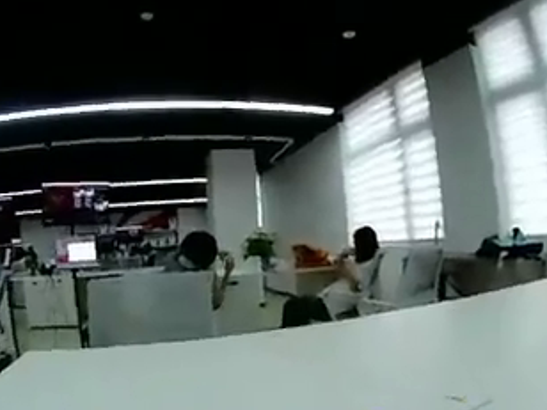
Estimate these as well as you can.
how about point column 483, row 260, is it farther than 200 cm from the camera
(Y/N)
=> Y.
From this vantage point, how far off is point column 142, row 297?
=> 139.6 cm.
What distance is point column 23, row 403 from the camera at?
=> 42.1 cm.
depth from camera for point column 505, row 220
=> 256.9 cm.
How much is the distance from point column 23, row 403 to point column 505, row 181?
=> 314.6 cm.
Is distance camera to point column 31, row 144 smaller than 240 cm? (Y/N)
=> N.
